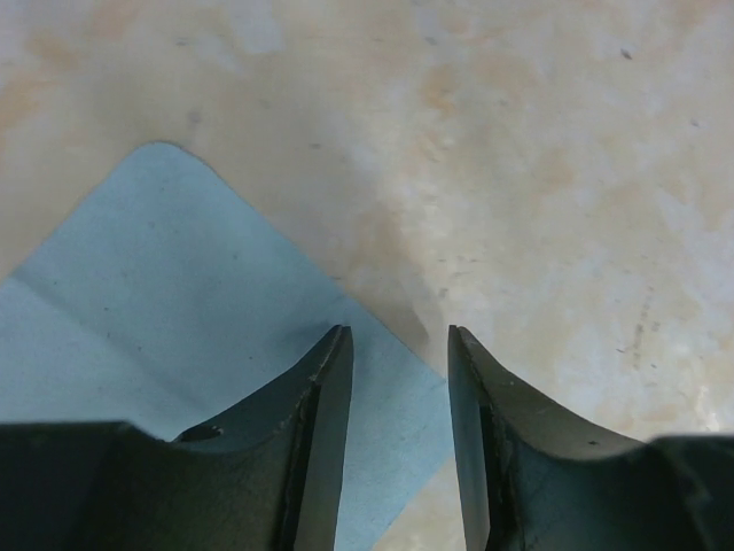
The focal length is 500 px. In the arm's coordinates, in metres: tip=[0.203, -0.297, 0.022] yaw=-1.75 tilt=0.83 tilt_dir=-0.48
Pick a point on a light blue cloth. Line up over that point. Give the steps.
Light blue cloth: at (134, 310)
Going straight down, the gripper lands at: (389, 333)
Offset right in the image ≈ -0.073 m
Offset up in the image ≈ 0.010 m
Image right, in the arm's axes = (cos(yaw), sin(yaw)) = (cos(-1.75), sin(-1.75)) = (-0.178, -0.984)
Image up, in the arm's axes = (-sin(yaw), cos(yaw)) = (0.984, -0.178)
Move = offset right × image right + offset up × image up = -0.073 × (-0.178, -0.984) + 0.010 × (0.984, -0.178) = (0.023, 0.070) m
Goal = tip + move = (0.203, -0.297) + (0.023, 0.070) = (0.226, -0.227) m
Length of the move = √(0.023² + 0.070²) = 0.074 m
Lined up before moving (within 0.02 m)? 0.074 ≥ 0.02, so no
